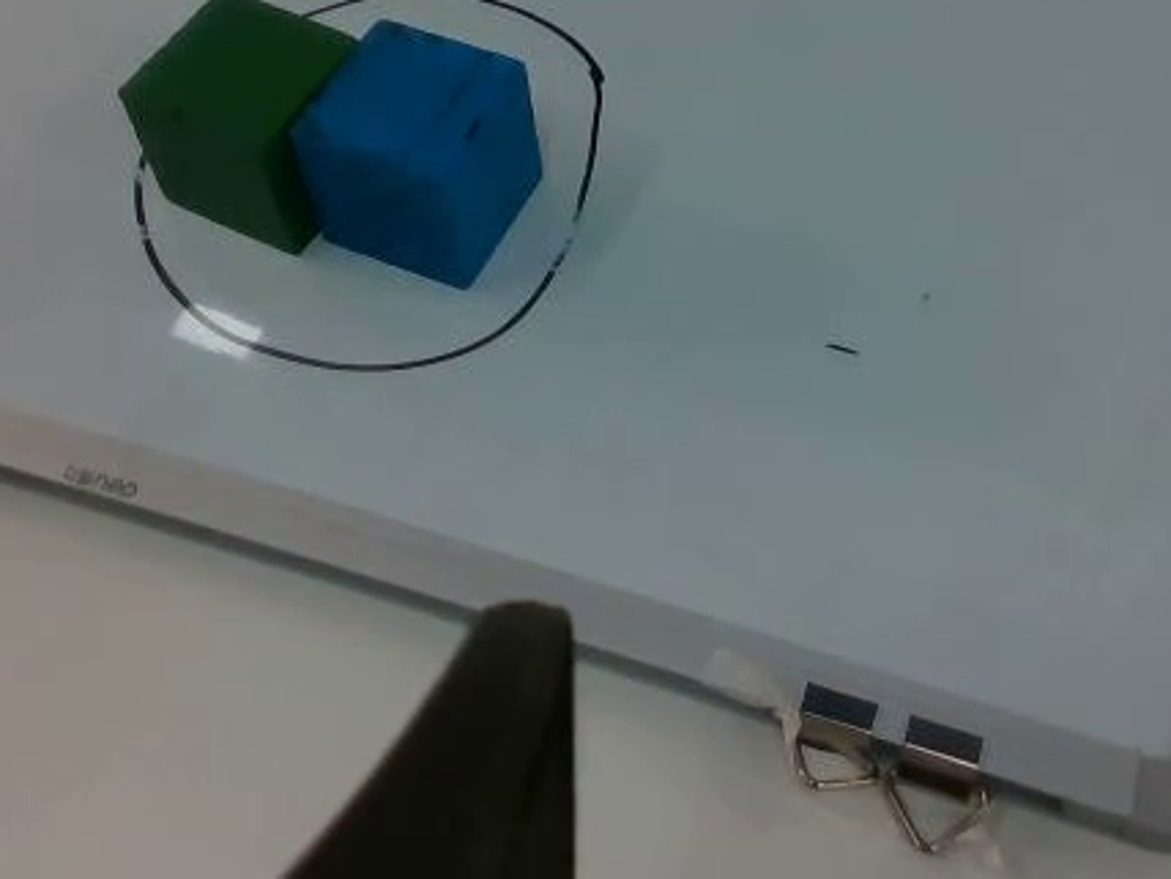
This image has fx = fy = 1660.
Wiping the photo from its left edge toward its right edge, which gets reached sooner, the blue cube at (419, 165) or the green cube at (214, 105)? the green cube
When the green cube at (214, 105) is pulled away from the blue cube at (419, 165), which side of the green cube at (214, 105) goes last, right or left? right
